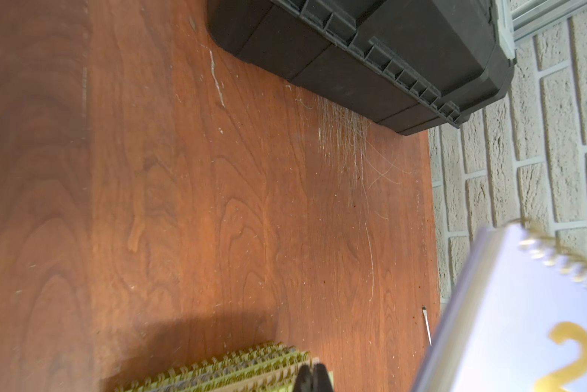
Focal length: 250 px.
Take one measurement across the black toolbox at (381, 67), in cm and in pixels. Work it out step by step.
True span: about 33.0 cm
Edge pixels: (260, 67), (513, 67)
Span in pixels = 513 - 260 = 253 px
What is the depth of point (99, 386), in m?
0.180
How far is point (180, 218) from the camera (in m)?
0.223
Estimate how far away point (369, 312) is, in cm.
38.3
